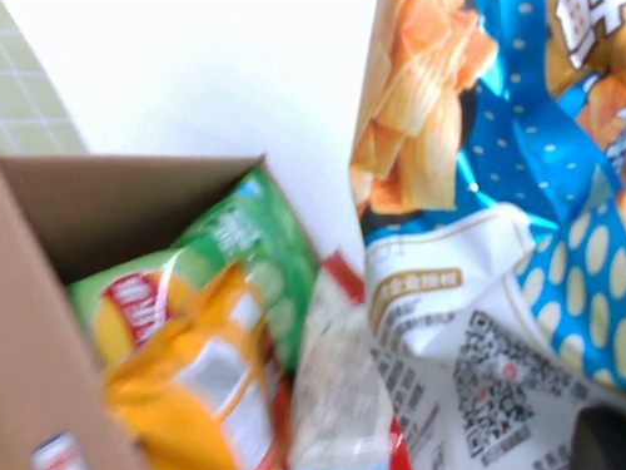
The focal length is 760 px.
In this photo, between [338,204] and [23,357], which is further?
[338,204]

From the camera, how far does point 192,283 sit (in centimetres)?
35.4

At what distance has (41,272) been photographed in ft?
1.044

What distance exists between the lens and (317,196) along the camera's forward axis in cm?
52.3

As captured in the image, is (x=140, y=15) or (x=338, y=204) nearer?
(x=338, y=204)

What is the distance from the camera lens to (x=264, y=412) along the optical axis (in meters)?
0.321

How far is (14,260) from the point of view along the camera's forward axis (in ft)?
1.087

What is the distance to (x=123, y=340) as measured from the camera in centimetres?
32.3

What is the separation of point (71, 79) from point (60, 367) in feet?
1.289

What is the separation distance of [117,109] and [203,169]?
0.231 meters

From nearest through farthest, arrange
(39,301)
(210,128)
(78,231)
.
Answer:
(39,301), (78,231), (210,128)

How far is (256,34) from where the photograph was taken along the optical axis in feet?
1.760

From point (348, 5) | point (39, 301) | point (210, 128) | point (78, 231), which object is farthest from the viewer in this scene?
point (210, 128)

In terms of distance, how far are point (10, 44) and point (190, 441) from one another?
46.4 centimetres

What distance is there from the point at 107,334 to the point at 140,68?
1.100 feet

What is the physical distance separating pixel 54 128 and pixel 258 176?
0.855ft

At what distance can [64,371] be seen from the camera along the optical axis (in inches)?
12.30

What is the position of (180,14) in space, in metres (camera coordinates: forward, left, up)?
(0.573, 0.097, 0.162)

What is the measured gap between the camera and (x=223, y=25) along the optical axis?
55.2 cm

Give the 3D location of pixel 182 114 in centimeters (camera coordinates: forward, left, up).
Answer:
(58.7, 9.9, 9.1)

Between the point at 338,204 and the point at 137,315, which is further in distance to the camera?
the point at 338,204

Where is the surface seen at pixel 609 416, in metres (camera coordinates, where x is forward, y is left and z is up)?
(0.106, -0.042, -0.026)

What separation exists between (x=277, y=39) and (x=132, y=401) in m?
0.309
